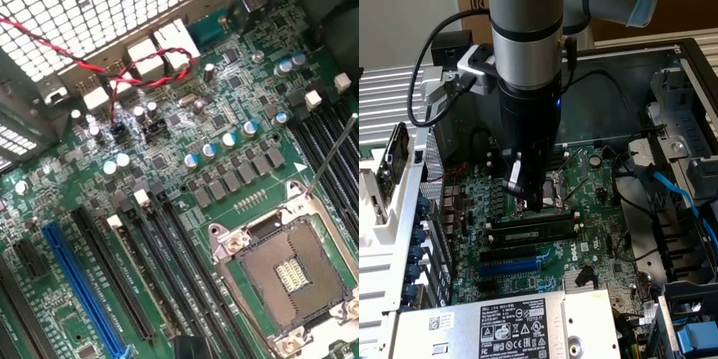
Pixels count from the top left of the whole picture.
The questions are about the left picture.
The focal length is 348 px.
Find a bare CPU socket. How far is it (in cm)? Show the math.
Pixel: (296, 273)
Edges: (270, 235), (316, 317)
Apparent size = √((316 - 270)² + (317 - 235)²) = 94 px
True size ≈ 5.8 cm
Depth = focal length × true size / apparent size = 348 × 5.8 / 94 = 21.5 cm
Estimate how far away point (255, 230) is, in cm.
21.6
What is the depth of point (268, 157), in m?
0.21
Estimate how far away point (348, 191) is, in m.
0.21
